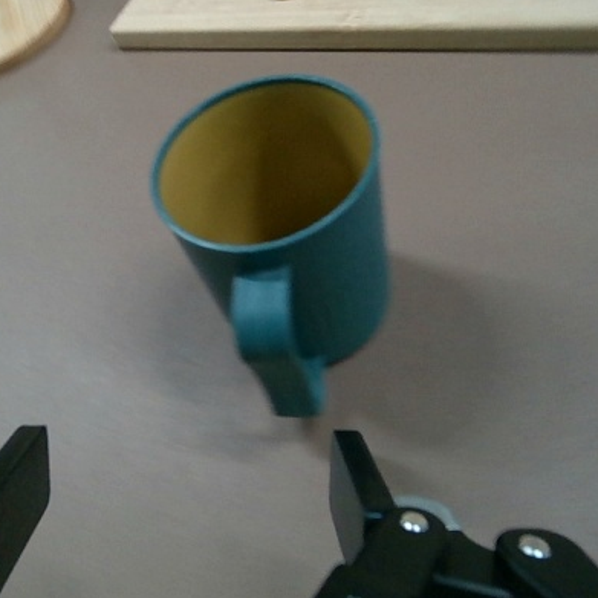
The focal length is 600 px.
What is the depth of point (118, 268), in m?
0.33
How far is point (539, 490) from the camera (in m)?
0.21
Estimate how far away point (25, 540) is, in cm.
13.8
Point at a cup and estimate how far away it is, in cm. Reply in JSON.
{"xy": [263, 178], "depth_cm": 25.9}
